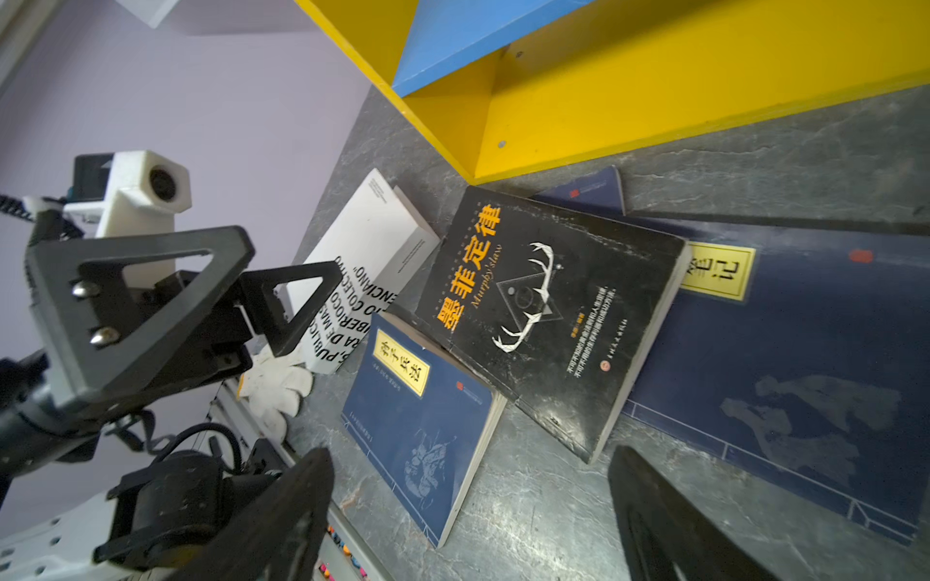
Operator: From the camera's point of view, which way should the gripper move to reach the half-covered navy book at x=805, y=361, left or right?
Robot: right
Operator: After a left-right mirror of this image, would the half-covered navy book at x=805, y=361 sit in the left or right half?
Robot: left
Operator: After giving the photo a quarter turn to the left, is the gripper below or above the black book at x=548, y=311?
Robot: below
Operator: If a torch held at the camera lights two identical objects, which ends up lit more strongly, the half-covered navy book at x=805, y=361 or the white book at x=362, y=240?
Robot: the half-covered navy book
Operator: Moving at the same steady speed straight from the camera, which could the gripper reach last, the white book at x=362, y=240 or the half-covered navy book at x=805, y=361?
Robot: the white book
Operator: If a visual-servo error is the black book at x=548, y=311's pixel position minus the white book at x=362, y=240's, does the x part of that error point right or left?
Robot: right
